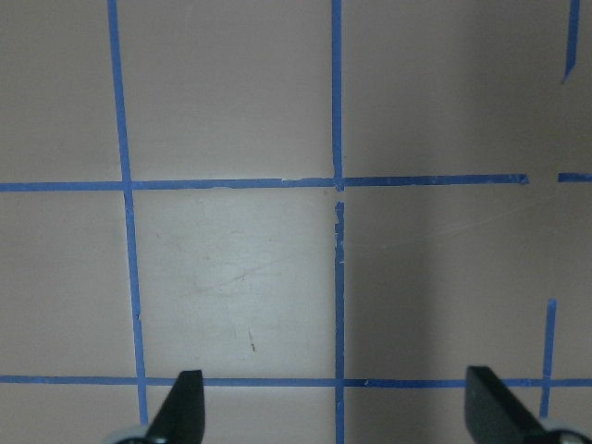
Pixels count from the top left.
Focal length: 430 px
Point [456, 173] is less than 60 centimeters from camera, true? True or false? True
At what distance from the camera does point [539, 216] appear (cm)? 47.0 centimeters
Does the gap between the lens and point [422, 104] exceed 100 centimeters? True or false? False
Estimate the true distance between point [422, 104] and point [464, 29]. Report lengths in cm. 8.5 centimeters
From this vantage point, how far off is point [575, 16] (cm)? 43.6 centimeters
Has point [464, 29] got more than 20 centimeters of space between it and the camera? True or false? True
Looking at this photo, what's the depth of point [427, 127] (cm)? 46.1 centimeters
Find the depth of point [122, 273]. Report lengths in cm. 50.4 centimeters
